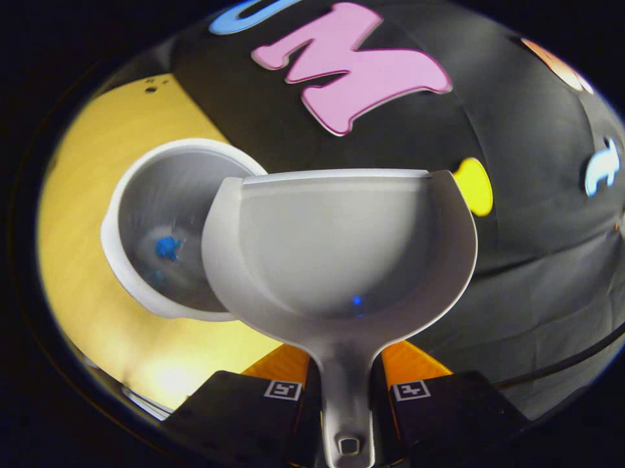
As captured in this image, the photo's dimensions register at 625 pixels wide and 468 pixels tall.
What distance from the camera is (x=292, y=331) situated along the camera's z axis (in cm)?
11.7

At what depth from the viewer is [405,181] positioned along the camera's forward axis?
152 mm

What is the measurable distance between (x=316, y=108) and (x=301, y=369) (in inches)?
19.00

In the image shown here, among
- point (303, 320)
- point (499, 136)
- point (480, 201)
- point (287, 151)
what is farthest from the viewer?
point (287, 151)

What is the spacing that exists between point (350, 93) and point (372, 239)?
1.190 feet

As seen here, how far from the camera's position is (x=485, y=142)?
0.824 feet

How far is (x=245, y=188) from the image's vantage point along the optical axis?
17.6 cm

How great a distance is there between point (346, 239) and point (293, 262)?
4.5cm

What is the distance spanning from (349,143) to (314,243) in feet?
1.136

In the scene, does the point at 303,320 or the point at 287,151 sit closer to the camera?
the point at 303,320

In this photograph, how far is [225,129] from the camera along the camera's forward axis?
1.668 feet

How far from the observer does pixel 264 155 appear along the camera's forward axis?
52.8cm

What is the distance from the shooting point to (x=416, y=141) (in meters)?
0.332

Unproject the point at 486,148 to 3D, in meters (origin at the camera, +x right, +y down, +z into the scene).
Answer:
(0.317, -0.192, 0.259)

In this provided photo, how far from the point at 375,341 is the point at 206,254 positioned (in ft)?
0.416

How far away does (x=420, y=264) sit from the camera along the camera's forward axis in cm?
14.4

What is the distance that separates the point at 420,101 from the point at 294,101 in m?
0.270

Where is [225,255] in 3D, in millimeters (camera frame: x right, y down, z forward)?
(-68, 18, 151)

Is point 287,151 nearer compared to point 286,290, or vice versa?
point 286,290

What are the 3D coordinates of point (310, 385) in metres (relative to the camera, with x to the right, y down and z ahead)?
(-0.004, 0.074, 0.068)

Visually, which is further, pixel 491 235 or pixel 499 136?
pixel 491 235

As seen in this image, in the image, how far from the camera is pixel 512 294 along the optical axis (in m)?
0.377

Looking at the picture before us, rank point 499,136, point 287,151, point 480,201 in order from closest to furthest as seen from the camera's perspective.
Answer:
point 499,136 < point 480,201 < point 287,151
